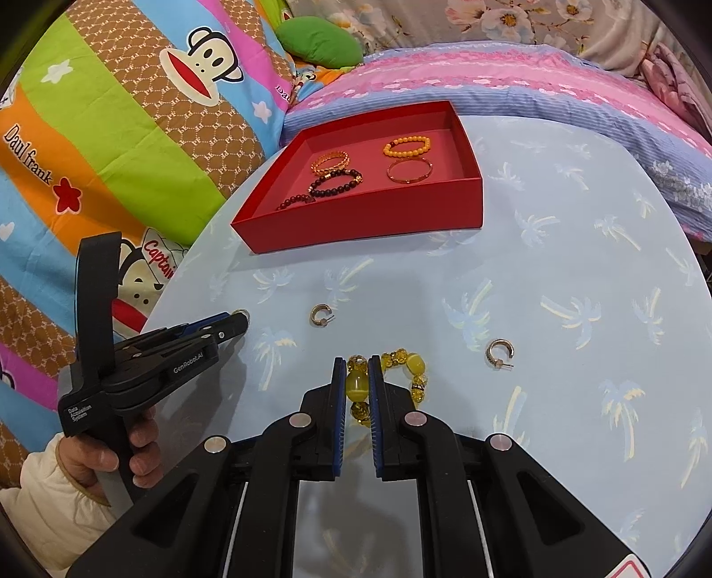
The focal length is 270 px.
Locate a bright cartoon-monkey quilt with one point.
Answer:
(133, 111)

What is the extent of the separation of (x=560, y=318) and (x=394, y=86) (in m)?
0.569

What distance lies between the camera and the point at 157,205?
1.083 ft

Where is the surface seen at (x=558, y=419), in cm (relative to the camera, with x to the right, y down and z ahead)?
(11.8, 7.1, 11.9)

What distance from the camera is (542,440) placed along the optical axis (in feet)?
0.382

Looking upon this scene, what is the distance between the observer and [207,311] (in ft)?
0.882

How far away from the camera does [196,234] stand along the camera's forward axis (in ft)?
1.309

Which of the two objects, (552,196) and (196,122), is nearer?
(552,196)

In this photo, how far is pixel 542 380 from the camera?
136 mm

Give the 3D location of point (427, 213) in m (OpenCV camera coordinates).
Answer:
(0.057, -0.070, 0.212)

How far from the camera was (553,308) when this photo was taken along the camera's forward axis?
15.7 centimetres

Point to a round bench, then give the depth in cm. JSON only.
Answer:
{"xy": [556, 248], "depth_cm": 18.0}

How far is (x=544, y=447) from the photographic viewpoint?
0.373 ft

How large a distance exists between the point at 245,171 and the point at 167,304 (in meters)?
0.294

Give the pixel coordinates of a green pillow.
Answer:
(318,42)

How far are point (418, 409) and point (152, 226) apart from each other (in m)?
0.446

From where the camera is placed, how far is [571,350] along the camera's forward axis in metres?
0.137

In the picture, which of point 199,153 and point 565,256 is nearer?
point 565,256

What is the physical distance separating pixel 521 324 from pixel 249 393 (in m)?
0.206
